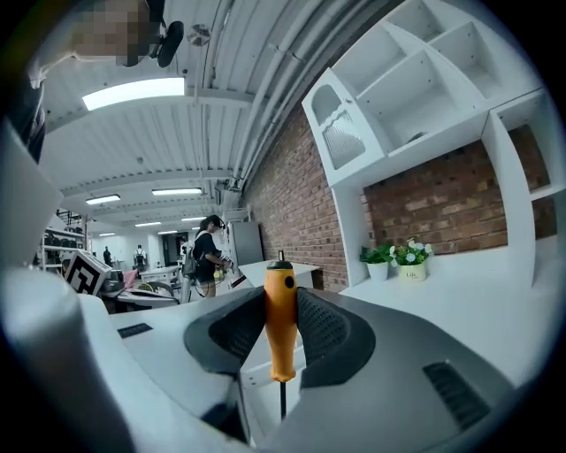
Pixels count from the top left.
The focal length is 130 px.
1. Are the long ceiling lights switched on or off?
The ceiling lights are switched on.
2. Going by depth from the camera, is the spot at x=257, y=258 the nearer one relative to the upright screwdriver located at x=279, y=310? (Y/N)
N
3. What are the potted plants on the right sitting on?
They are sitting on a white surface beneath the white wall cabinets.
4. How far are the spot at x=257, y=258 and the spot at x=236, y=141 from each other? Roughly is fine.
Measured point to point, the spot at x=257, y=258 and the spot at x=236, y=141 are 2.2 meters apart.
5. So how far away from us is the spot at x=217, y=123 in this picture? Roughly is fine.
The spot at x=217, y=123 is at a depth of 1.6 meters.
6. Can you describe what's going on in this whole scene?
A wide, fisheye view shows a large indoor workspace with a white corrugated ceiling, long lights and a brick wall. Dark gripper jaws in the foreground hold an orange-handled tool, with white cabinets and shelving on the right. Further back, a person in dark clothing stands near the brick wall, and there is equipment and shelving on the left.
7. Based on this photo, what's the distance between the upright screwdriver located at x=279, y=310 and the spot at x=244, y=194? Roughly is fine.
From the upright screwdriver located at x=279, y=310 to the spot at x=244, y=194 it is 3.7 meters.
